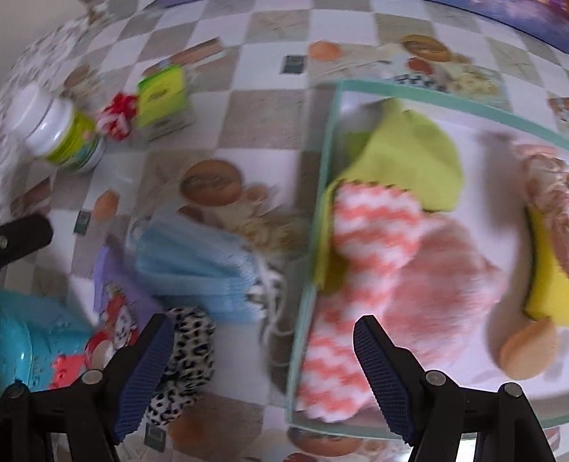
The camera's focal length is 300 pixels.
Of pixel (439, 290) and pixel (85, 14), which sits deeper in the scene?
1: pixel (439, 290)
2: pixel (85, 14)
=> 2: pixel (85, 14)
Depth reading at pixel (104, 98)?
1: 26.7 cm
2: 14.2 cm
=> 1: 26.7 cm
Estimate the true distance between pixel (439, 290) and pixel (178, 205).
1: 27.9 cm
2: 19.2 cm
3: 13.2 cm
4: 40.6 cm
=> 2: 19.2 cm
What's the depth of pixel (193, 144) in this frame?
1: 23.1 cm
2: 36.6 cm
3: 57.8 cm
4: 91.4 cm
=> 1: 23.1 cm
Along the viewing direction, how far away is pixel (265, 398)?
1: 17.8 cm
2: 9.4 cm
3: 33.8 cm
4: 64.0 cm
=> 1: 17.8 cm
